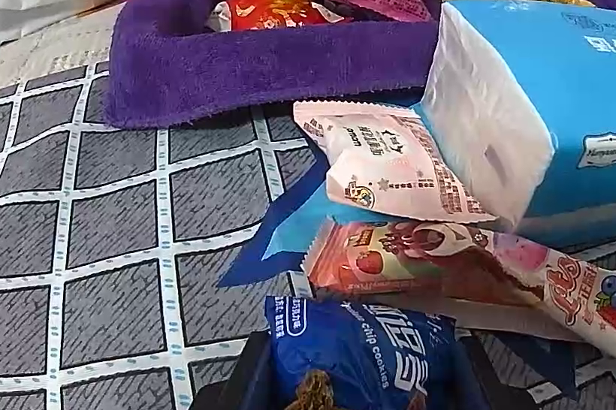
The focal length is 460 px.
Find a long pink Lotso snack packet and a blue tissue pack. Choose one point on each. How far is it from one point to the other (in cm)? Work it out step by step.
Long pink Lotso snack packet: pixel (486, 278), depth ≈ 12.2 cm
Blue tissue pack: pixel (587, 122), depth ≈ 11.1 cm
Offset across the image ≈ 5.0 cm
Depth offset = 12.2 - 11.1 = 1.1 cm
Distance = √(offset across the image² + depth offset²) = √(5.0² + 1.1²) = 5.1 cm
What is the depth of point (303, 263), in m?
0.128
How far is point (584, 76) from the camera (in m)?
0.122
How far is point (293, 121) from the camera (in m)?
0.187
